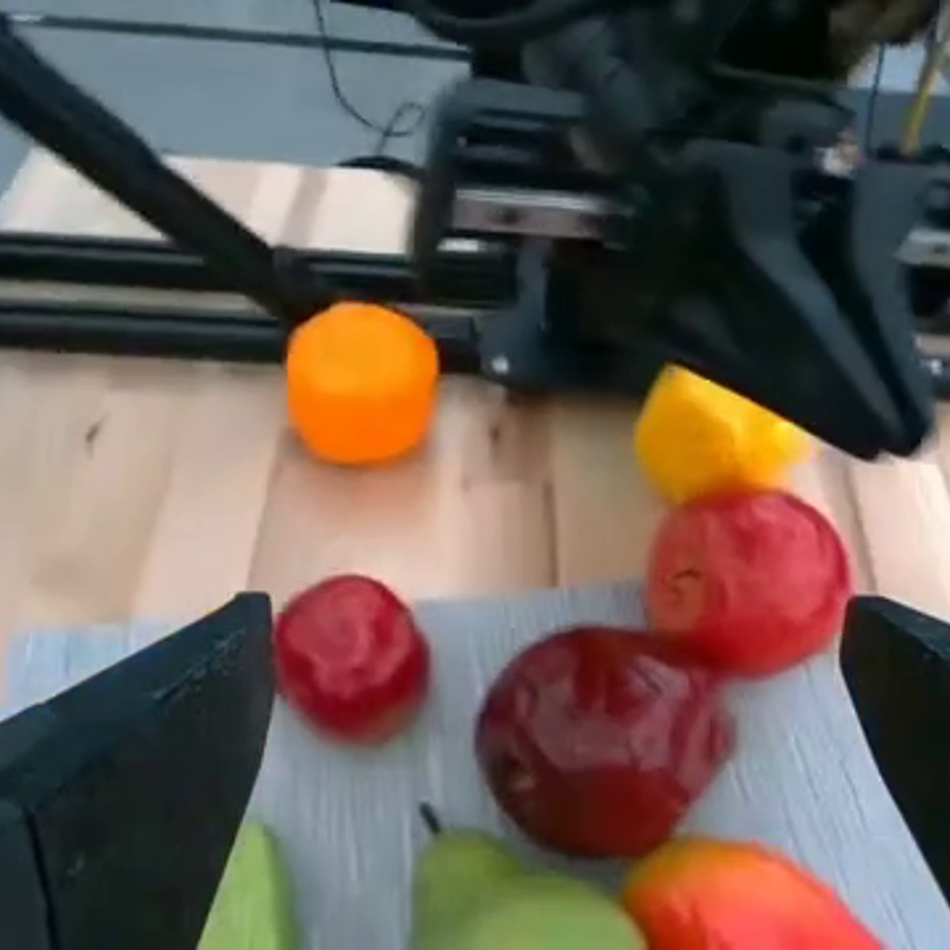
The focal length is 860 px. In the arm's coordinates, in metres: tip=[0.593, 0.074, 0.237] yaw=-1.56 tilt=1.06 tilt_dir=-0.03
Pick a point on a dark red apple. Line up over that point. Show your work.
Dark red apple: pixel (605, 740)
Spot straight below the gripper: below the picture
Gap right in the picture ≈ 0.038 m
Gap up in the picture ≈ 0.060 m
Picture right, in the arm's axes = (cos(yaw), sin(yaw)) = (cos(-1.56), sin(-1.56)) = (0.011, -1.000)
Picture up, in the arm's axes = (-sin(yaw), cos(yaw)) = (1.000, 0.011)
Move = gap right × picture right + gap up × picture up = 0.038 × (0.011, -1.000) + 0.060 × (1.000, 0.011) = (0.060, -0.037) m
New position = tip + move = (0.593, 0.074) + (0.060, -0.037) = (0.653, 0.037) m
Distance to move = √(0.060² + (-0.037)²) = 0.070 m
Lined up to begin with (within 0.02 m)? 0.070 ≥ 0.02, so no
